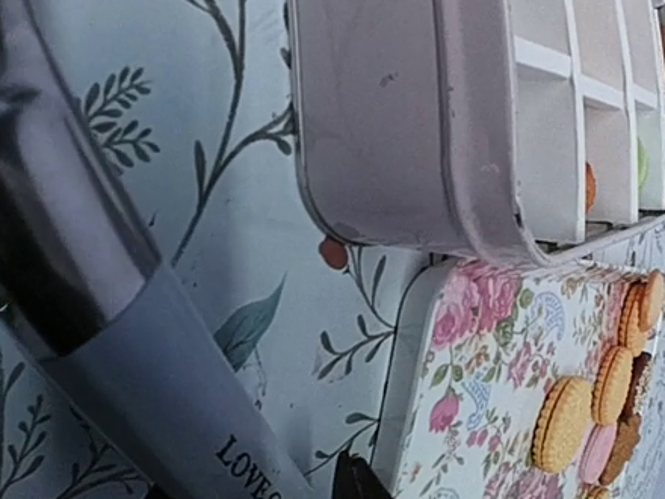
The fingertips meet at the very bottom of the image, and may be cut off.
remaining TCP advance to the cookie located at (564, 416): 0.072 m
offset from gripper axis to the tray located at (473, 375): right by 0.074 m, down by 0.033 m
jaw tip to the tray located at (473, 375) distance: 0.103 m
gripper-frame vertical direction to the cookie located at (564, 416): down
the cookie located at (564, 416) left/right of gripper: right
